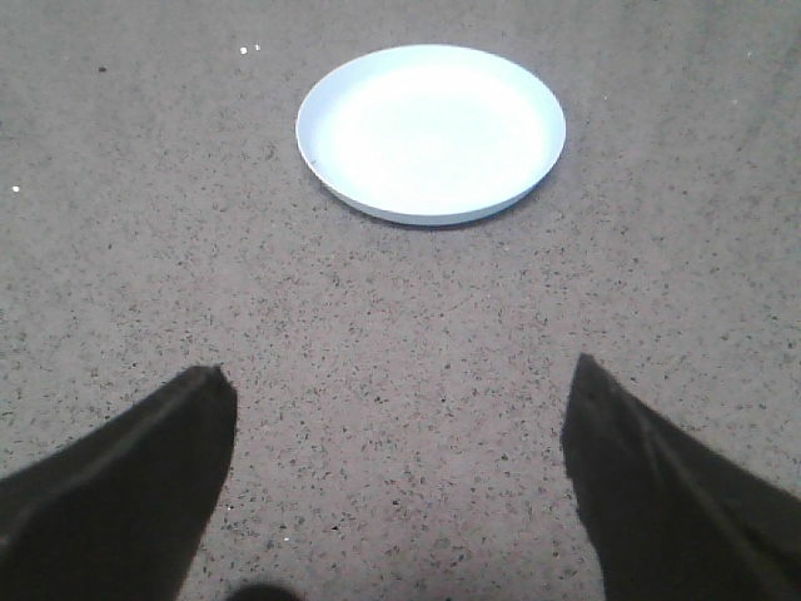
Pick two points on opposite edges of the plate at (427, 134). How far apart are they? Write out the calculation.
Physical span ≈ 18.1 cm
Opposite edges: (297, 135), (565, 135)
Span in pixels = 565 - 297 = 268 px
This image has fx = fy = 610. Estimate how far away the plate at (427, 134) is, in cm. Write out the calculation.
Distance = focal length * physical span / span in pixels = 610 * 18.1 / 268 = 41.2 cm
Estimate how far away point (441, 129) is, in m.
0.447
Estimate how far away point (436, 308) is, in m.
0.348
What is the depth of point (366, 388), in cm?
31.7
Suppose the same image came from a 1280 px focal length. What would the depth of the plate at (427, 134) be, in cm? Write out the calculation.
Distance = focal length * physical span / span in pixels = 1280 * 18.1 / 268 = 86.4 cm
